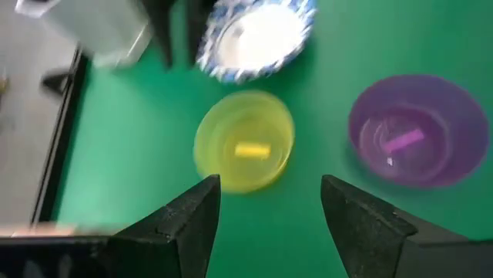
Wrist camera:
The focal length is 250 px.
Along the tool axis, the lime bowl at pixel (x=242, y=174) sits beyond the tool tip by 7 inches.
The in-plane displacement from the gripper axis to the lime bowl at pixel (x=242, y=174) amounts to 1 inch left and 3 inches down.
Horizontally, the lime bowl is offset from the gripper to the left.
